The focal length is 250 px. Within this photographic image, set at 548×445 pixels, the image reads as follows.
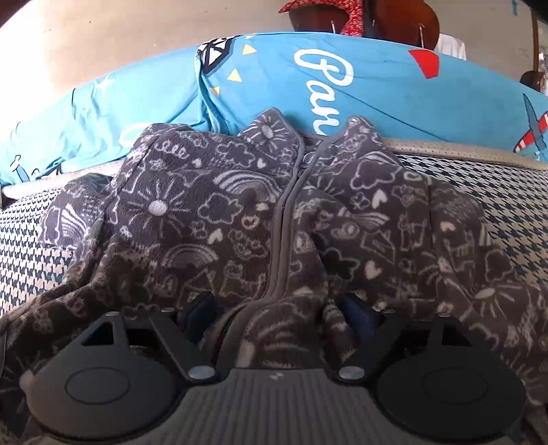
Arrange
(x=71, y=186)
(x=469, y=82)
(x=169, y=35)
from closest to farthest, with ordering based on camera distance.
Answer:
1. (x=71, y=186)
2. (x=469, y=82)
3. (x=169, y=35)

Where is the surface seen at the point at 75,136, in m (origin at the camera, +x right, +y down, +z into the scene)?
(-0.361, -0.182, 0.325)

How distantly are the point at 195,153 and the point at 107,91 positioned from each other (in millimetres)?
272

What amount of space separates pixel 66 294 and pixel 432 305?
8.79 inches

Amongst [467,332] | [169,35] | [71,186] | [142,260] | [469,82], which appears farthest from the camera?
[169,35]

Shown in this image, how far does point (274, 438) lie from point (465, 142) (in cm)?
45.8

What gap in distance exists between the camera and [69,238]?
0.590 ft

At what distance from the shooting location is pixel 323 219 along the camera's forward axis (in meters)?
0.18

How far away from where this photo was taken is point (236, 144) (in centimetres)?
23.9

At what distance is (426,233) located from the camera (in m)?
0.15

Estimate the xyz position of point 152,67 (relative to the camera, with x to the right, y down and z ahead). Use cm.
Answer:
(-18.9, -26.0, 29.4)

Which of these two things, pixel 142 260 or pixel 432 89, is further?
pixel 432 89

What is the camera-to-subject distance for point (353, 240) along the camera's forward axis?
0.17 metres

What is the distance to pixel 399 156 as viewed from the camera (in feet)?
0.96

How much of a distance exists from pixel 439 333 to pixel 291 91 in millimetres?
334

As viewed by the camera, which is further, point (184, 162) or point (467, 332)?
point (184, 162)

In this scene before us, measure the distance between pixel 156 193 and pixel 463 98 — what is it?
45.4cm

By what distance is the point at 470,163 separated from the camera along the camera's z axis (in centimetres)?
28.9

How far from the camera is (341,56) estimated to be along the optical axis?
0.927 feet

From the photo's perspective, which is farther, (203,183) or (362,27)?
(362,27)

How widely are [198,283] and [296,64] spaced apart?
0.31 meters

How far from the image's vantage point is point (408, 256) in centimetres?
16.0

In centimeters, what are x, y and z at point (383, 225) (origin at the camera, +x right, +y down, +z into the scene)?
(8.3, -0.9, 18.7)
